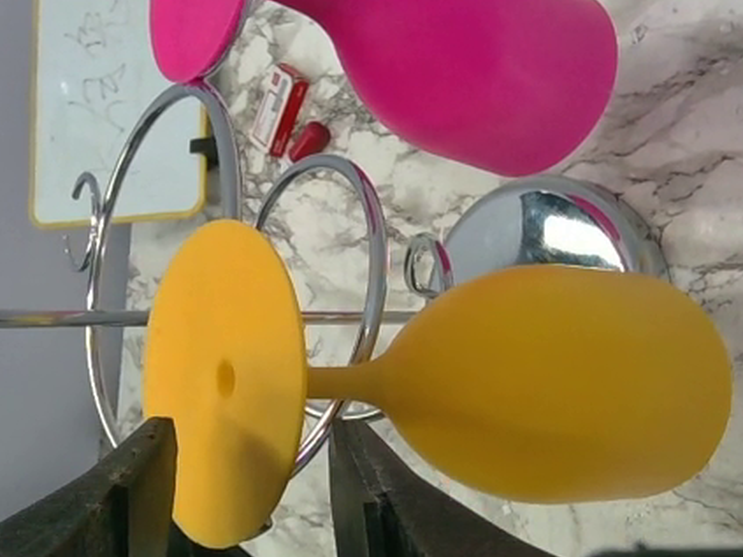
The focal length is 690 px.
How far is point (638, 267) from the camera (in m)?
0.32
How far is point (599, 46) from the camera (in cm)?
27.5
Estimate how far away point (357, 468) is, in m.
0.11
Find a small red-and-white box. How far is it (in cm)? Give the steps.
Location: (287, 88)
Endpoints: (265, 149), (292, 68)
Size in the image = sqrt((292 - 265)**2 + (149 - 68)**2) = 85 px
True size ~ 7.0 cm
Depth = focal length * true size / size in the image = 690 * 7.0 / 85 = 56.8 cm
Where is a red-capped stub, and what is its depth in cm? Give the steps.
Location: (313, 137)
Endpoints: (291, 159), (323, 127)
Size in the image = sqrt((323 - 291)**2 + (159 - 127)**2) = 45 px
True size ~ 3.5 cm
Depth = focal length * true size / size in the image = 690 * 3.5 / 45 = 53.7 cm
